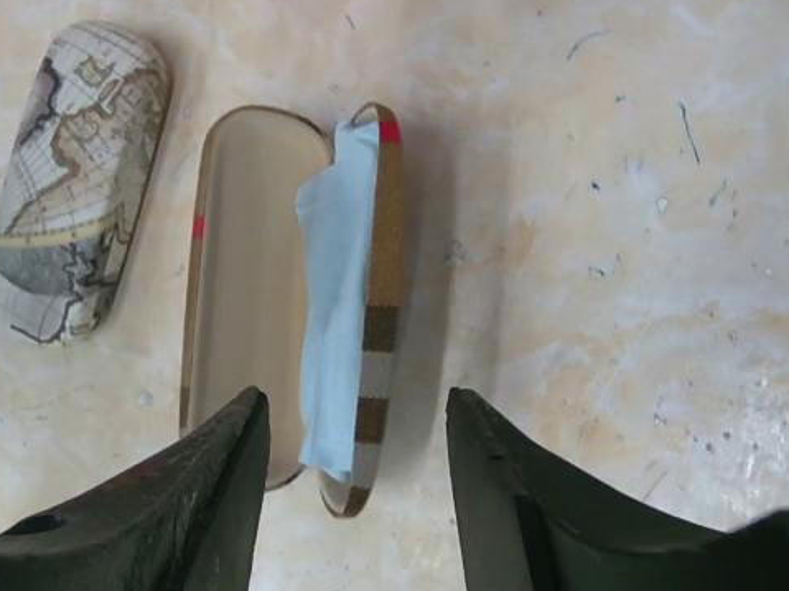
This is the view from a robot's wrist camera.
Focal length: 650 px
**Question:** Ignoring left-right and up-down, how far ahead of the fingers along the gripper's pointing direction is the light blue cloth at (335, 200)?
**Answer:** approximately 13.1 centimeters

**Question:** Along the gripper's pointing direction, would the map-print case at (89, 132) lie beyond a 43 centimeters advance?
**Answer:** no

**Question:** Lateral shift needed to align the end effector with the light blue cloth?
**Answer:** left 1.4 centimeters

**Question:** How far does the map-print case sit to either side of the jaws?
**Answer:** left 12.7 centimeters

